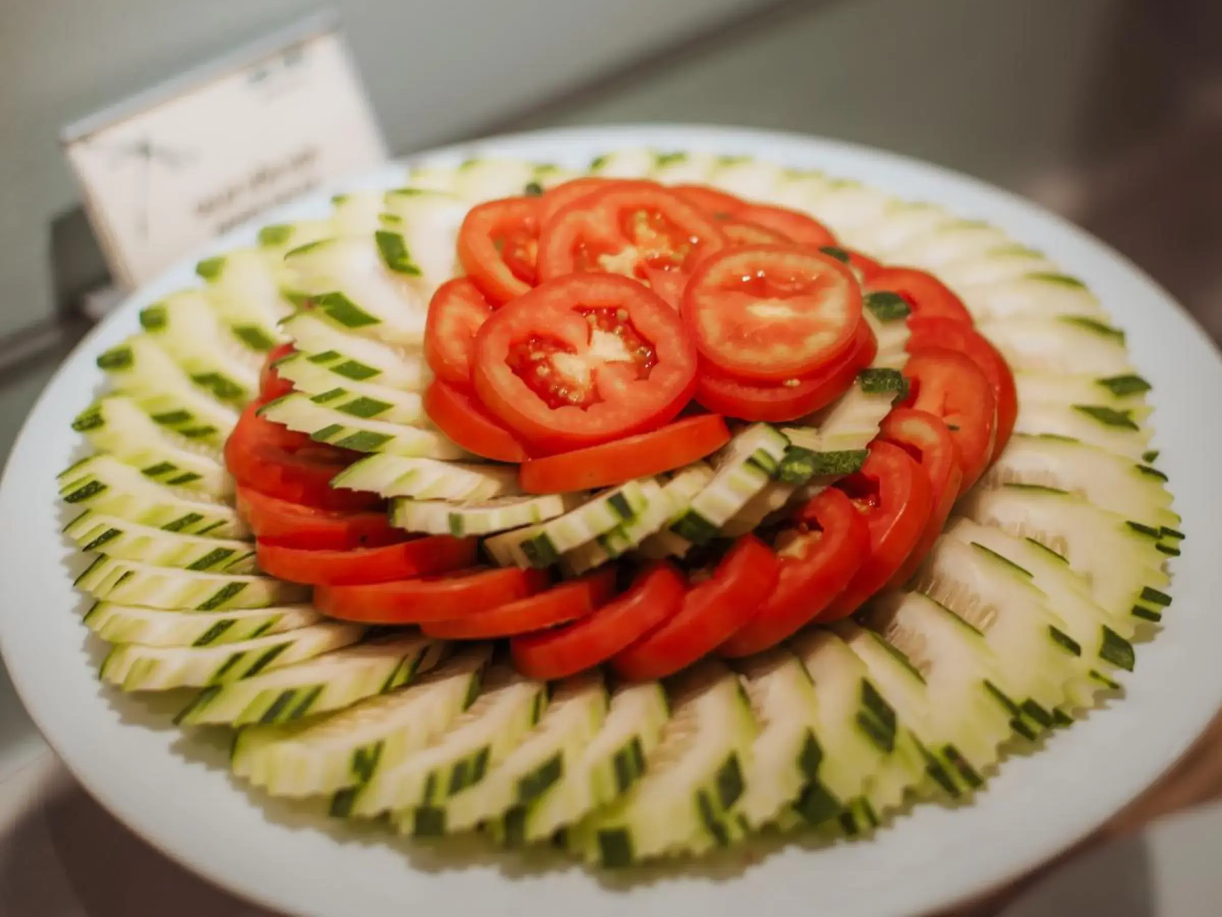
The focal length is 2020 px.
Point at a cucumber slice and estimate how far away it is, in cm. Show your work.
Location: (316, 683)
Edges: (176, 720), (448, 650)
Span in pixels = sqrt((448 - 176)^2 + (720 - 650)^2) = 281 px
True span ≈ 6.8 cm
Depth = focal length * true span / span in pixels = 2020 * 6.8 / 281 = 48.9 cm
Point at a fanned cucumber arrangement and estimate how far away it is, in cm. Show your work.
Location: (601, 731)
Edges: (66, 524), (1166, 570)
Span in pixels = sqrt((1166 - 66)^2 + (570 - 524)^2) = 1101 px
True span ≈ 27.7 cm
Depth = focal length * true span / span in pixels = 2020 * 27.7 / 1101 = 50.8 cm
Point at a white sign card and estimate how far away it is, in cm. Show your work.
Location: (222, 148)
Edges: (90, 215), (356, 78)
Span in pixels = sqrt((356 - 90)^2 + (215 - 78)^2) = 299 px
True span ≈ 9.4 cm
Depth = focal length * true span / span in pixels = 2020 * 9.4 / 299 = 63.5 cm
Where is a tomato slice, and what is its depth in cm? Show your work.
Location: (429, 595)
Edges: (313, 607), (546, 583)
Span in pixels = sqrt((546 - 313)^2 + (607 - 583)^2) = 234 px
True span ≈ 5.7 cm
Depth = focal length * true span / span in pixels = 2020 * 5.7 / 234 = 49.2 cm
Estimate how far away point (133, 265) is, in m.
0.622
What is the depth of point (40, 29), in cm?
59.7
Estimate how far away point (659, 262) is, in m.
0.565
